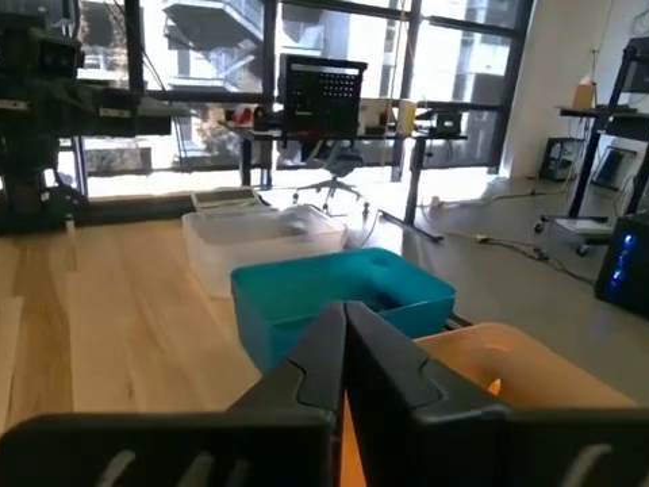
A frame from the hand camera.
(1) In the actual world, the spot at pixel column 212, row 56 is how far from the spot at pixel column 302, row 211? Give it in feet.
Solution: 10.5 feet.
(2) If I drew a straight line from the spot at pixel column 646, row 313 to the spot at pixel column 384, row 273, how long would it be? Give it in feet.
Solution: 8.4 feet.
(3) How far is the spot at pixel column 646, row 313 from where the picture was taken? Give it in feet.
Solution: 7.9 feet.
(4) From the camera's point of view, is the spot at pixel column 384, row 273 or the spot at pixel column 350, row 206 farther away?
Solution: The spot at pixel column 350, row 206.
